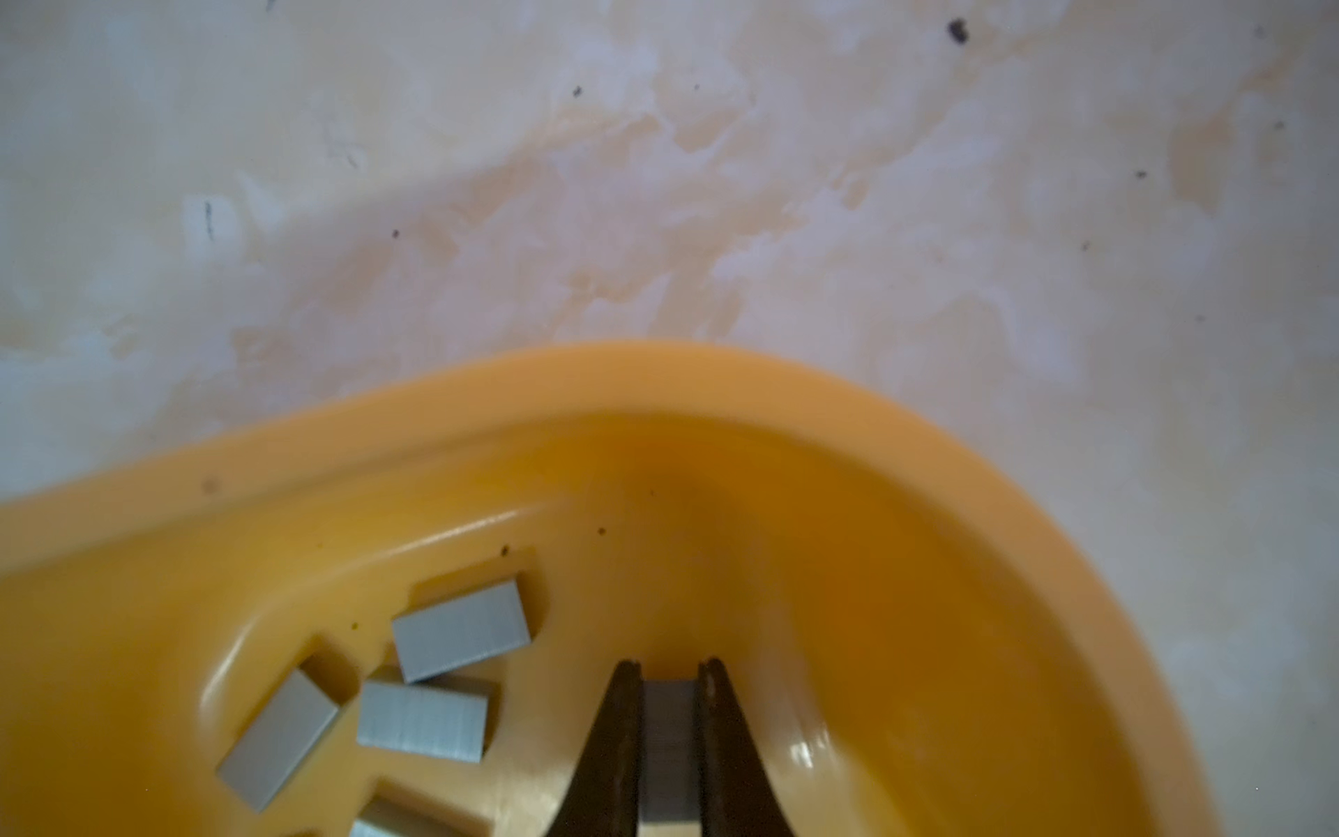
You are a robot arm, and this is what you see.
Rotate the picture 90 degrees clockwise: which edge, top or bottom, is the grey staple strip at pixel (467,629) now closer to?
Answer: Top.
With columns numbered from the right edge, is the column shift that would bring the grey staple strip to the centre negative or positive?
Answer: Negative.
